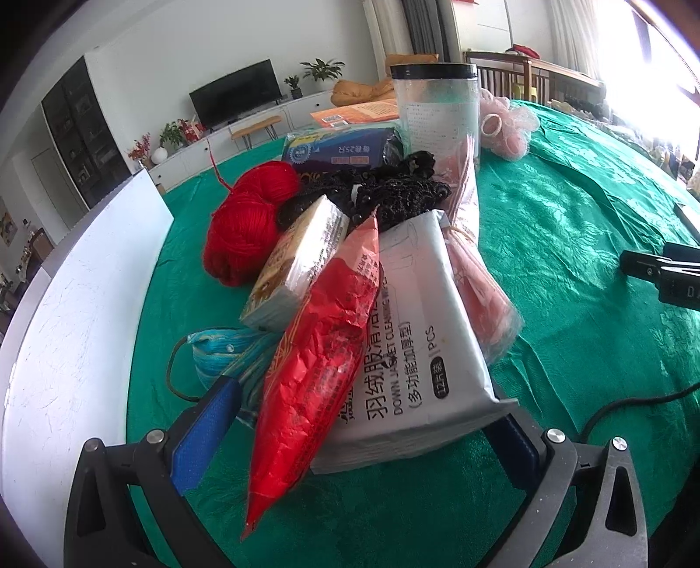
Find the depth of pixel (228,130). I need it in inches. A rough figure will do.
around 81in

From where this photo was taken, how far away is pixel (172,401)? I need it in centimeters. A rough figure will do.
around 14cm

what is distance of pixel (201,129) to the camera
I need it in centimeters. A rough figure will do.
around 201cm

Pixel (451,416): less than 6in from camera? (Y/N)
Y

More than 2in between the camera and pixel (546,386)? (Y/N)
Y

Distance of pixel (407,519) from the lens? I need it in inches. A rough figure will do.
around 3in

